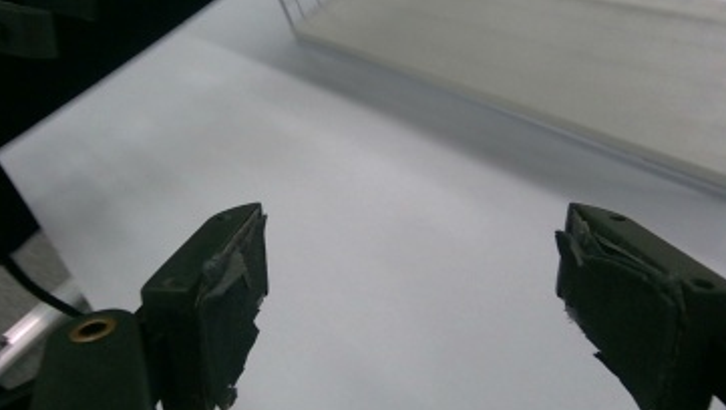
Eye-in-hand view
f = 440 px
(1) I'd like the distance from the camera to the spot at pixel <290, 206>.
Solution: I'd estimate 323 mm.
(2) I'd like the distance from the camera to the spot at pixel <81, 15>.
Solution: I'd estimate 281 mm.
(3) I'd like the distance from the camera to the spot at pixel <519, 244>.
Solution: I'd estimate 256 mm.
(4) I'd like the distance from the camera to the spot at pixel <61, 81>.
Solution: I'd estimate 1056 mm.
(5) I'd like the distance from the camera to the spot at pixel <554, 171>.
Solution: I'd estimate 277 mm.
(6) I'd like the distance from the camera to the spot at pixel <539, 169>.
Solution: I'd estimate 281 mm.
